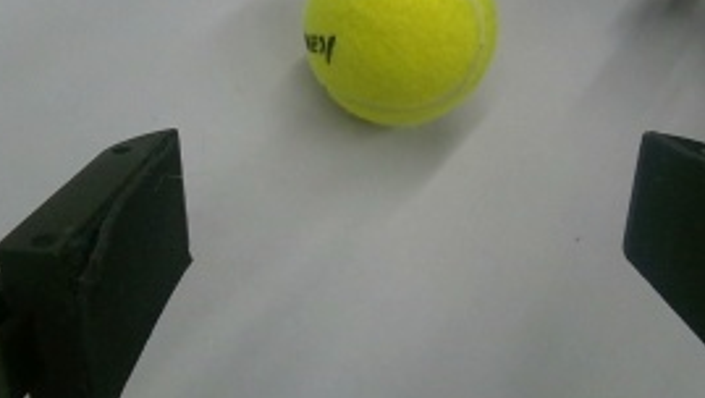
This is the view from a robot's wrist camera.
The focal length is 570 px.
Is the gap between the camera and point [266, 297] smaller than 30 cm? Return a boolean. true
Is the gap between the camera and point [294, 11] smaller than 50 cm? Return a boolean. true
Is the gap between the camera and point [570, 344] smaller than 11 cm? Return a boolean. false
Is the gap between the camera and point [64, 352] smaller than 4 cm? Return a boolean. false
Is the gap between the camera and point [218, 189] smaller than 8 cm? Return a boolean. false
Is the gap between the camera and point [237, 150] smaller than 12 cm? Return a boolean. false
